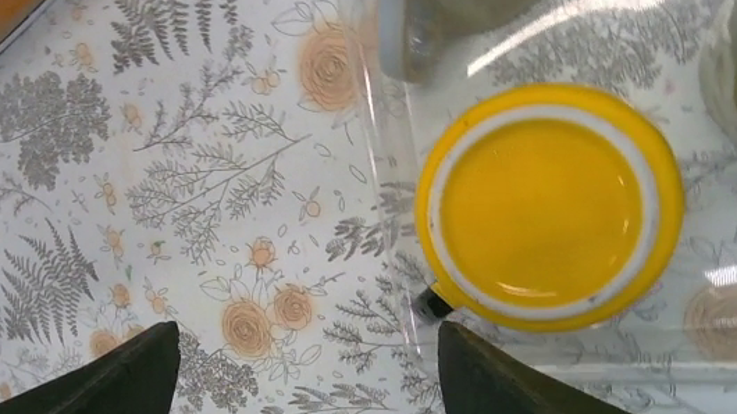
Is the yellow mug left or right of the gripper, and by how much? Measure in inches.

3.0 inches to the right to line up with the yellow mug.

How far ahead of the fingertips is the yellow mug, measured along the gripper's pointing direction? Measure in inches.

Looks like 1.8 inches.

